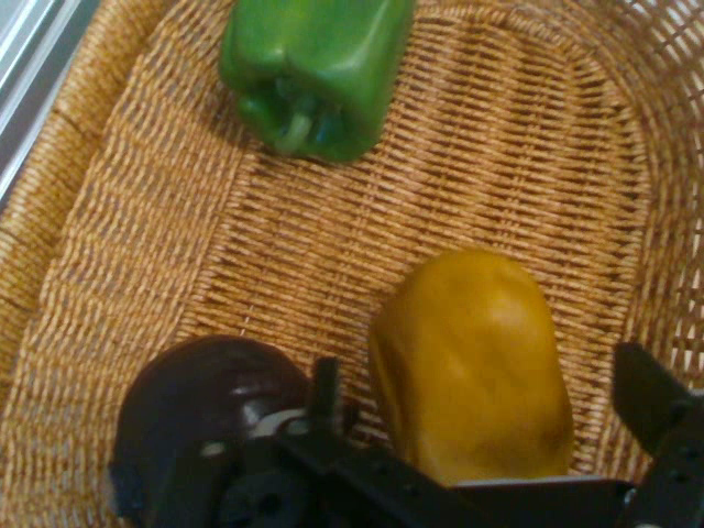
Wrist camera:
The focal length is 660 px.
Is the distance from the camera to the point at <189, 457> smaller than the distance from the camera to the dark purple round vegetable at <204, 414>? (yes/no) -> Yes.
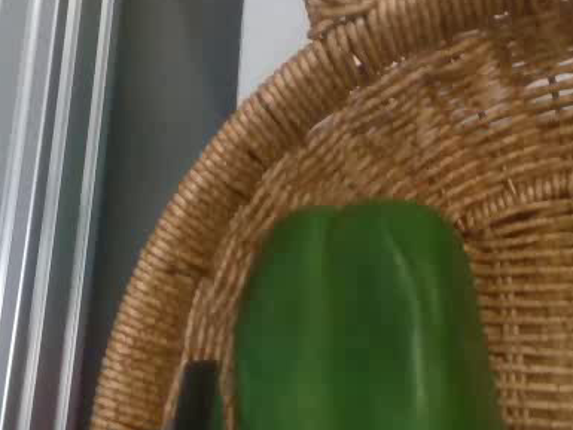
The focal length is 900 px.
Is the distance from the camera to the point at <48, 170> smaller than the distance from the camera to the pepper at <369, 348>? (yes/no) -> No.
